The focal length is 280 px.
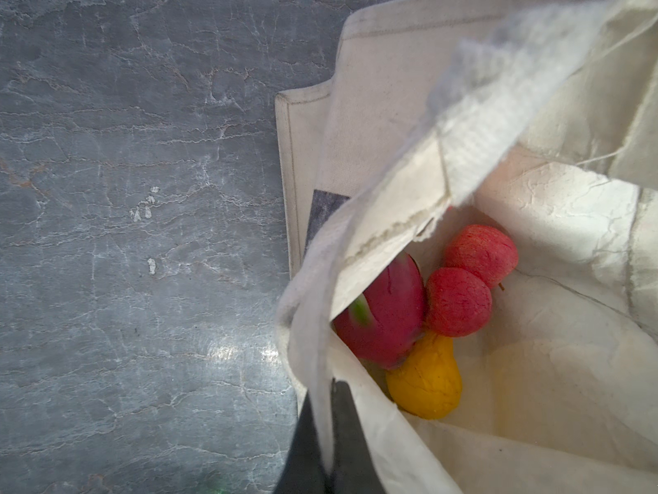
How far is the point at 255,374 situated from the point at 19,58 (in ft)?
1.120

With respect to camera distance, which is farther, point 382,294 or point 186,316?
point 186,316

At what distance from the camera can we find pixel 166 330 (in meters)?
0.272

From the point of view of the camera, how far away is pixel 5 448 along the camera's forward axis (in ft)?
0.841

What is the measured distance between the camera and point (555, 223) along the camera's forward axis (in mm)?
238

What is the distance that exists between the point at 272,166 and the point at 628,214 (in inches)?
11.53

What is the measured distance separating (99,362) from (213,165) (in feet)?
0.687

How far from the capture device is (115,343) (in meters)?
0.265

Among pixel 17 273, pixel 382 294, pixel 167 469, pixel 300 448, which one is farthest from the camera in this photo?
pixel 167 469

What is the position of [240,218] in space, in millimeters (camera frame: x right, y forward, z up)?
(-88, 275, 27)

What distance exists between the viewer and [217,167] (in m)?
0.267

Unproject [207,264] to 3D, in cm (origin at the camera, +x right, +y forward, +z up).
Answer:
(-12.1, 27.3, -1.6)

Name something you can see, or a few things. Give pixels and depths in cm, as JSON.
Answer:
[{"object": "yellow fruit", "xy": [427, 385], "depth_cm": 25.1}, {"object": "pink dragon fruit", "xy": [388, 316], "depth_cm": 21.9}]

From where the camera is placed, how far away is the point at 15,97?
0.233 meters

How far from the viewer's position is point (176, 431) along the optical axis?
0.927 ft

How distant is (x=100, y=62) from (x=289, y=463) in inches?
13.10

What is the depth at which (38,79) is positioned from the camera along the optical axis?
0.771ft

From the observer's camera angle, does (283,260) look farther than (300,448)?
Yes
